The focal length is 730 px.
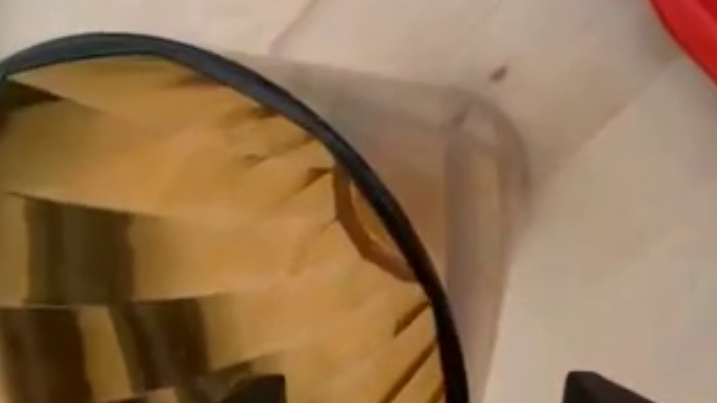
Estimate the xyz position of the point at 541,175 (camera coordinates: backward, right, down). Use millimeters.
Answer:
(-232, 58, -8)

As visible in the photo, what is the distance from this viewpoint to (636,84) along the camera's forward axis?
21.7 cm

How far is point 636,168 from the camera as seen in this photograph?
222 mm

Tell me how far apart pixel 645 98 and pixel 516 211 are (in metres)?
0.05

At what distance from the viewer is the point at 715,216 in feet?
0.71

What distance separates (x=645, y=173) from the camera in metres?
0.22

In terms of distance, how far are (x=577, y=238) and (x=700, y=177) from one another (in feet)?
0.13

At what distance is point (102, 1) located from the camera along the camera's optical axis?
27.6 centimetres

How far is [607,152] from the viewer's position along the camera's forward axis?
0.22 m

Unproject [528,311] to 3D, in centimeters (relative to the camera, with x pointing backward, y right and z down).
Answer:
(-24.3, 5.7, 3.7)

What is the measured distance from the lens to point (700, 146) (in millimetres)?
214

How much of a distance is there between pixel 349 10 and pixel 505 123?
6.2 cm

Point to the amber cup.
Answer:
[177,318]

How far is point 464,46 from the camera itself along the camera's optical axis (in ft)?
0.76

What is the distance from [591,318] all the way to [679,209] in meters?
0.04
